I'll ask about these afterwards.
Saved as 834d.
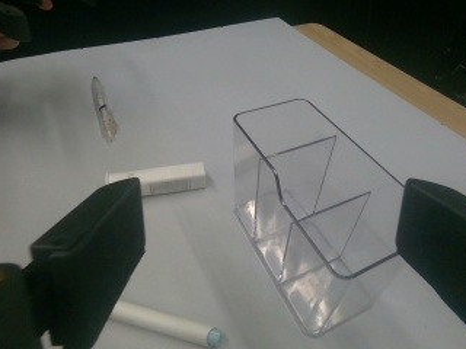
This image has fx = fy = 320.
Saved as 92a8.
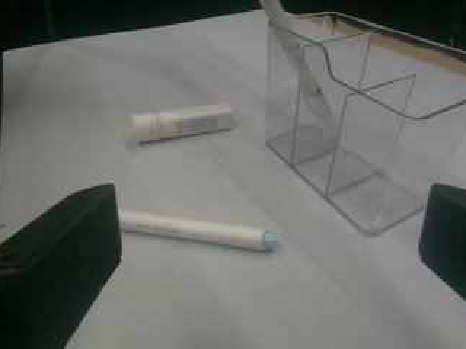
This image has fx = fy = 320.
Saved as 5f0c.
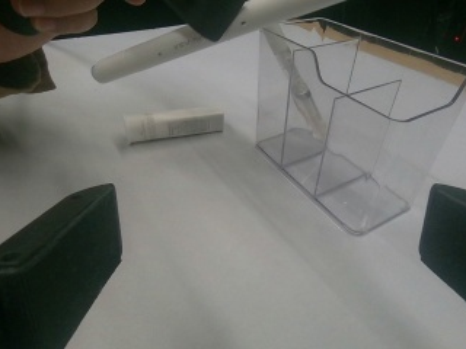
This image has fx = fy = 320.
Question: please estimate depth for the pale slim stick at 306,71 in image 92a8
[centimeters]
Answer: 20

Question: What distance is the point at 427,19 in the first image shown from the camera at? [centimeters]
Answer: 146

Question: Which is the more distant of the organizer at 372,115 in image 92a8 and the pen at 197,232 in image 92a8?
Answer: pen

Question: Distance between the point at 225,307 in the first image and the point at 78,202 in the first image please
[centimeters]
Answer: 17

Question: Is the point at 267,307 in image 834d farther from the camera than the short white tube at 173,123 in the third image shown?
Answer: No.

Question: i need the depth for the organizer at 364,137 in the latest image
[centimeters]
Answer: 17

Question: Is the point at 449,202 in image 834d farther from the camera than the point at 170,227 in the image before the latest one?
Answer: No.

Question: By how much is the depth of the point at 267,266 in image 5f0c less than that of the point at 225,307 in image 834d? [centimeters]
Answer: 4

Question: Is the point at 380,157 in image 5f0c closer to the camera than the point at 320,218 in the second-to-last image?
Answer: Yes.

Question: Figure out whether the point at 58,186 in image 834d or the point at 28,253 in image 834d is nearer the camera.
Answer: point at 28,253 in image 834d

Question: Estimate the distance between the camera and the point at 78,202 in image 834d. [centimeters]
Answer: 29

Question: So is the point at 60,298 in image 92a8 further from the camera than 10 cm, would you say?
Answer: No.

